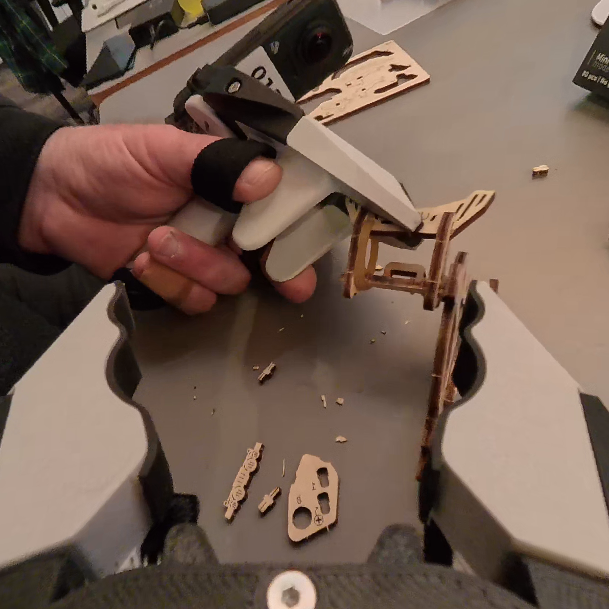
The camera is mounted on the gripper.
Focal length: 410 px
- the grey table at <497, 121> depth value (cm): 27.5
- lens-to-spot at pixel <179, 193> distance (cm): 20.6
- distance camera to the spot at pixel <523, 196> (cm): 22.8
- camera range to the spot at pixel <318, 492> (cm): 16.2
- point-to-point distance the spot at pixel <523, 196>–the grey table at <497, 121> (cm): 7.7
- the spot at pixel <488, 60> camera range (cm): 32.2
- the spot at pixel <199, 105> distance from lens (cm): 20.8
